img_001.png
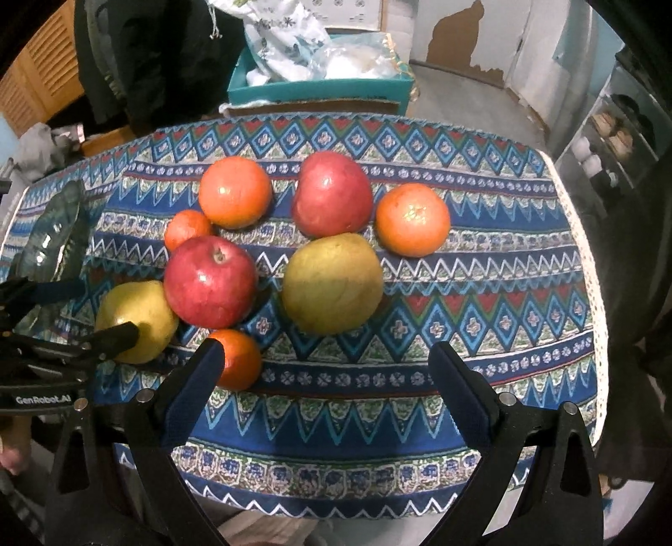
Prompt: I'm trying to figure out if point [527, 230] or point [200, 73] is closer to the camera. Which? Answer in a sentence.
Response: Comparing point [527, 230] with point [200, 73], the nearer to the camera is point [527, 230].

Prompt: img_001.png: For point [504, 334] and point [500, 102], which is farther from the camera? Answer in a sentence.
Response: Of the two, point [504, 334] and point [500, 102], the farther is point [500, 102].

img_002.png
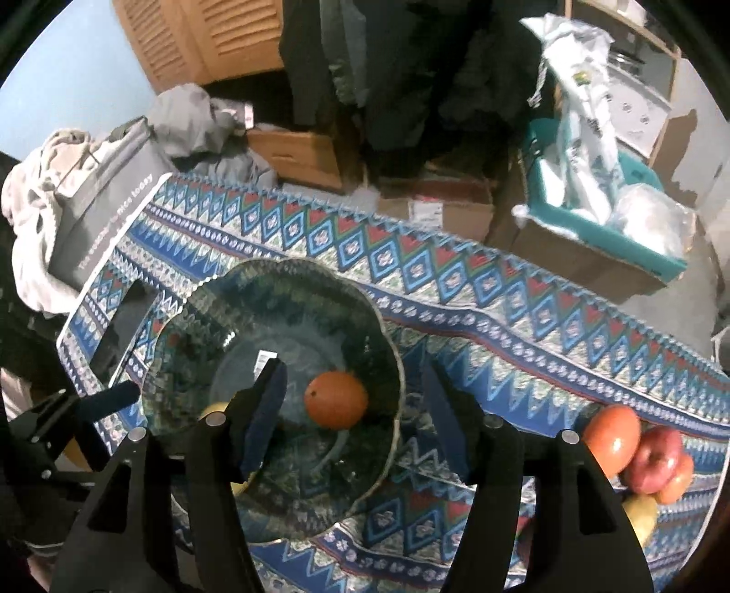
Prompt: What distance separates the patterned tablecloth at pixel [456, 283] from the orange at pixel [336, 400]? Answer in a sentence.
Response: Between the patterned tablecloth at pixel [456, 283] and the orange at pixel [336, 400], the distance is 5.9 inches.

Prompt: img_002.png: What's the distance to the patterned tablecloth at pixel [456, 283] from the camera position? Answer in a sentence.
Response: The distance between the lens and the patterned tablecloth at pixel [456, 283] is 9.9 inches.

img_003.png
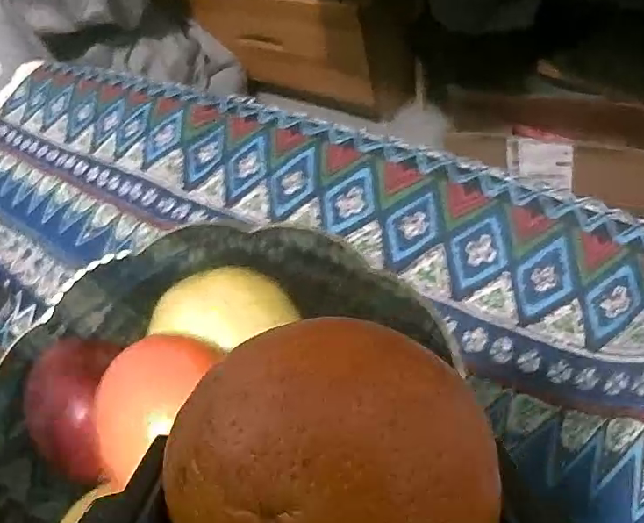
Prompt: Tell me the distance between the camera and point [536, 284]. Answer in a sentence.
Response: The z-distance from the camera to point [536, 284] is 9.6 inches.

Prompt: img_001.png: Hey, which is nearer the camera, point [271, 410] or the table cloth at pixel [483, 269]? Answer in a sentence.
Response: Between point [271, 410] and the table cloth at pixel [483, 269], the one closer to the camera is point [271, 410].

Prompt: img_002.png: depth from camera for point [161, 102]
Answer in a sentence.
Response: The camera's distance to point [161, 102] comes out to 20.0 inches.

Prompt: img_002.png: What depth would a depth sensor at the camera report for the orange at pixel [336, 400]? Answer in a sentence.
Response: The distance from the camera to the orange at pixel [336, 400] is 7.5 inches.

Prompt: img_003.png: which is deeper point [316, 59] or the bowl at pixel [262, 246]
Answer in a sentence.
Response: Of the pair point [316, 59] and the bowl at pixel [262, 246], the one farther out is point [316, 59].

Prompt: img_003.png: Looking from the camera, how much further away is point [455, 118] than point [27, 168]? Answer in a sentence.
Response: Point [455, 118] is more remote from the camera than point [27, 168] by 11.4 inches.

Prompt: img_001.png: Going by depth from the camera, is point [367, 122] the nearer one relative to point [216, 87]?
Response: Yes.

